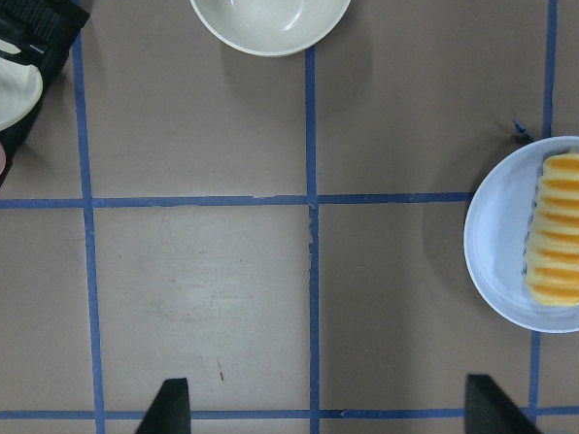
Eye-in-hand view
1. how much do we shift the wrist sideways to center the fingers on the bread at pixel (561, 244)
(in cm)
The lateral move that lines the hand up with the bread at pixel (561, 244) is 24.8 cm right.
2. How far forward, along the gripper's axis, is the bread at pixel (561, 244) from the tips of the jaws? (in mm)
The forward offset of the bread at pixel (561, 244) from the gripper's fingertips along the approach axis is 277 mm.
